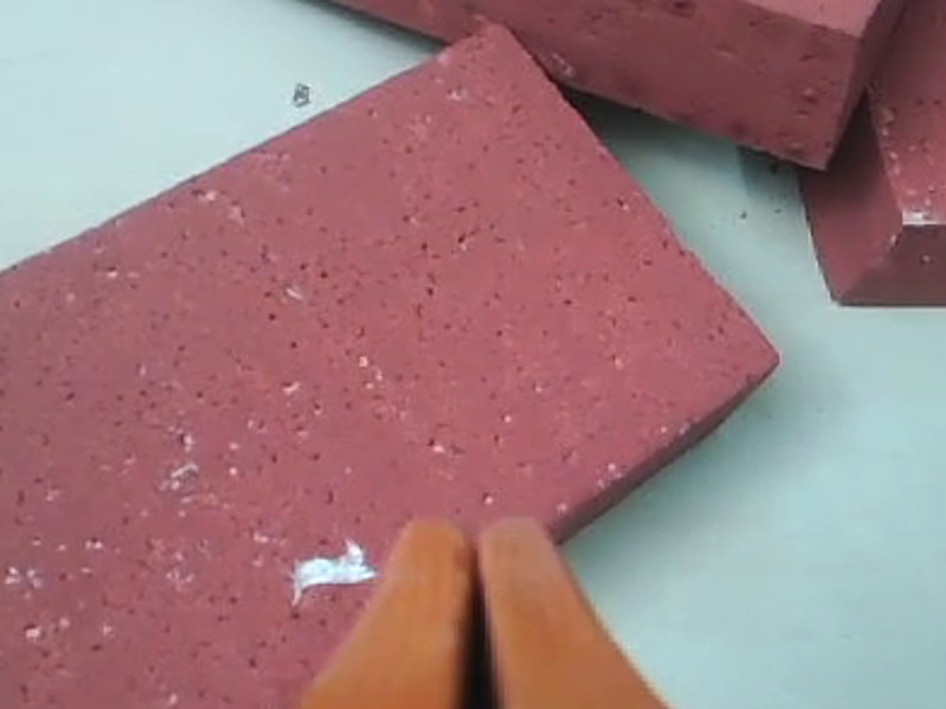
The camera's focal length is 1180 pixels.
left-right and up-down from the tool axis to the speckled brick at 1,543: 0.096 m to the left, then 0.060 m down.
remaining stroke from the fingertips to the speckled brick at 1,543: 0.109 m.
